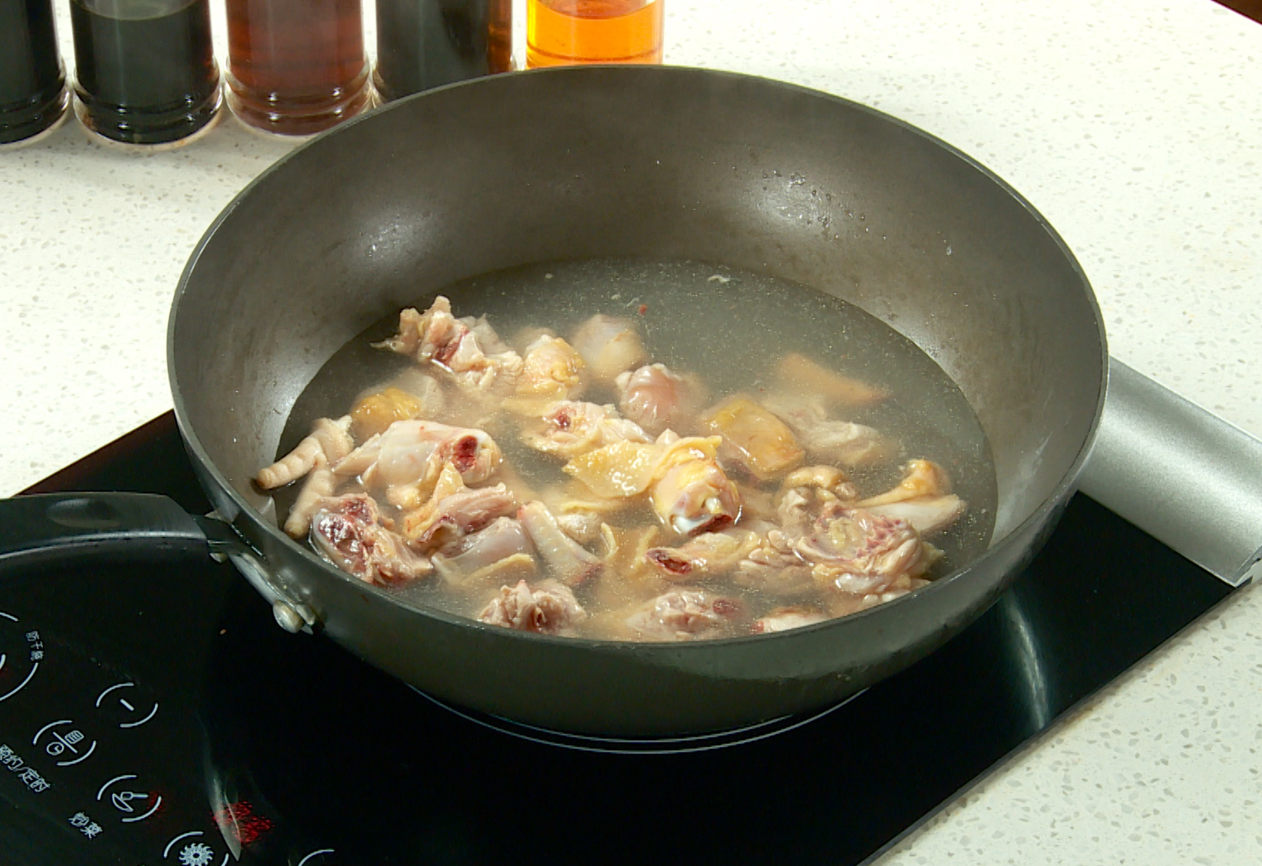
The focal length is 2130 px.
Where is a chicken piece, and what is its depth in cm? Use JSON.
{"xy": [644, 466], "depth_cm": 72.3}
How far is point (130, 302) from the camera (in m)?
0.799
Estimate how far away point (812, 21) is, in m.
0.965
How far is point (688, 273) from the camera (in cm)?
82.4
